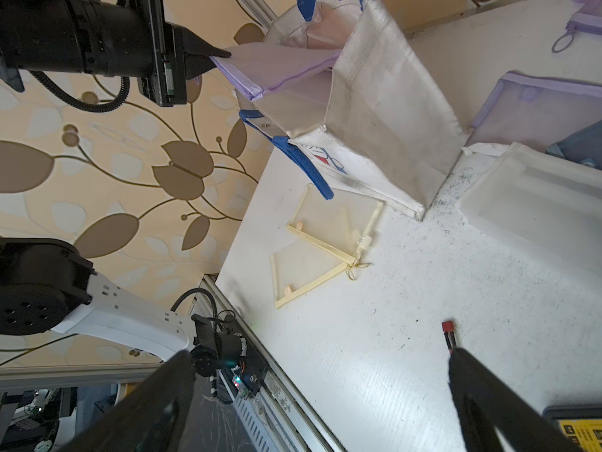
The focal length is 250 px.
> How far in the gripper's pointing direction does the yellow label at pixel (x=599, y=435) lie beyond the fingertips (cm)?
5.4 centimetres
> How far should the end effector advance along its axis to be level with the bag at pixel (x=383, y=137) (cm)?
26.0 centimetres
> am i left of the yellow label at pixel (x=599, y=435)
yes
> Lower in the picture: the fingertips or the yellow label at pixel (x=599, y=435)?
the yellow label at pixel (x=599, y=435)
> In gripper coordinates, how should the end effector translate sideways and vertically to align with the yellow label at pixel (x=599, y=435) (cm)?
23.7 centimetres right, then 15.7 centimetres down
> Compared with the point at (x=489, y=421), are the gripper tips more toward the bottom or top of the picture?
top
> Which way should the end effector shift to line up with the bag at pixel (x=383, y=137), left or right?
right
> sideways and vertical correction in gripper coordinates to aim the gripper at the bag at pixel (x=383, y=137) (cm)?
8.1 centimetres right, then 3.5 centimetres up
